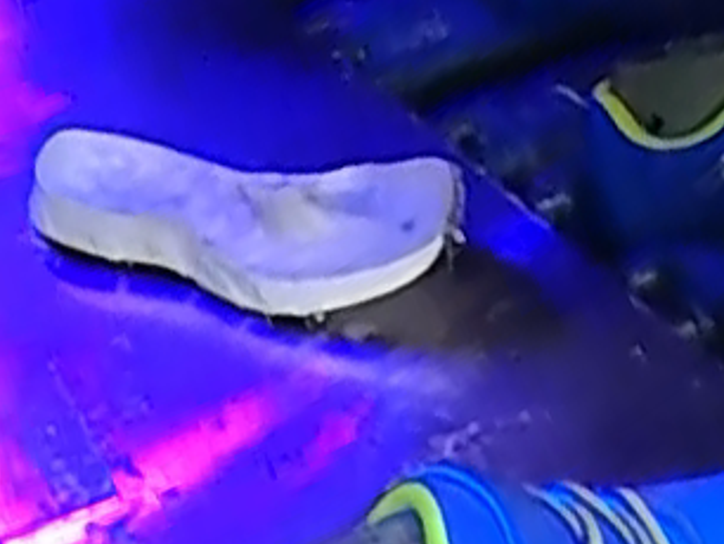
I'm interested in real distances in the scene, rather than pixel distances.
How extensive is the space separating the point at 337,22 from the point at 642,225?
26.1 cm

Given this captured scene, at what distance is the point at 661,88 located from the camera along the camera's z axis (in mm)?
586

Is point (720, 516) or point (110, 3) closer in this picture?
point (720, 516)

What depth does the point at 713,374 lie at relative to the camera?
0.491m

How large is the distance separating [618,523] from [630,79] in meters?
0.264

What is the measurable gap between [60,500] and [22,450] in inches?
1.40

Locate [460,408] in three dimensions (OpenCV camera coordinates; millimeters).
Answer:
(33, 45, 486)

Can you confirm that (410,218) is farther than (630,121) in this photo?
No

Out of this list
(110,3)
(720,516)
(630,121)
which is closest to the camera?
(720,516)

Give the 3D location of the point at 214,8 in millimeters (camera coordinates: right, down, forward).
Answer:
(-89, -160, 859)

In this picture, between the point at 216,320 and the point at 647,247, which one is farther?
the point at 647,247

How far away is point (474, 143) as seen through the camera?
26.36 inches

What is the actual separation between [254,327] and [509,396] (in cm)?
10.2

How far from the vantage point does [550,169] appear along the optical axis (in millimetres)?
634

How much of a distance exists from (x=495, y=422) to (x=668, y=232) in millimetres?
154

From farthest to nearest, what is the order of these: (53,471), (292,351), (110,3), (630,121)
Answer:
(110,3)
(630,121)
(292,351)
(53,471)

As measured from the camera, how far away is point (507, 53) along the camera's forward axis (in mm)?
732

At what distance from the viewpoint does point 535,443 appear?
1.589ft

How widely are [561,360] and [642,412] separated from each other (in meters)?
0.033

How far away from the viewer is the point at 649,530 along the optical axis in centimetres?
37.3

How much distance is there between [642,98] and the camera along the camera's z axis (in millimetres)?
590

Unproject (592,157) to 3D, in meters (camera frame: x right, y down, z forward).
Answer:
(0.098, -0.049, 0.622)

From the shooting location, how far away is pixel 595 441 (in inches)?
19.06
